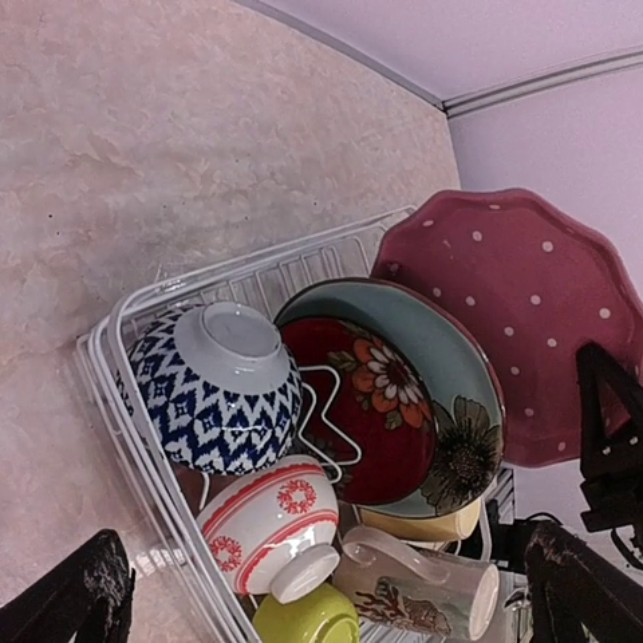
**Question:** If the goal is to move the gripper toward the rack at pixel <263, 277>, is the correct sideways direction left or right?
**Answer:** left

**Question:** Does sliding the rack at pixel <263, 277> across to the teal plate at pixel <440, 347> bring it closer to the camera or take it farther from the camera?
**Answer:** closer

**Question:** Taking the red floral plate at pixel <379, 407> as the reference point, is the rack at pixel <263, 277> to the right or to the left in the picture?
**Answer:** left

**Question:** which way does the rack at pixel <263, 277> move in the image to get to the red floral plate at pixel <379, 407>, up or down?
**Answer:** down

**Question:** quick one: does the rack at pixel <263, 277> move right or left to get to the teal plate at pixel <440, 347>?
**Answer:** right

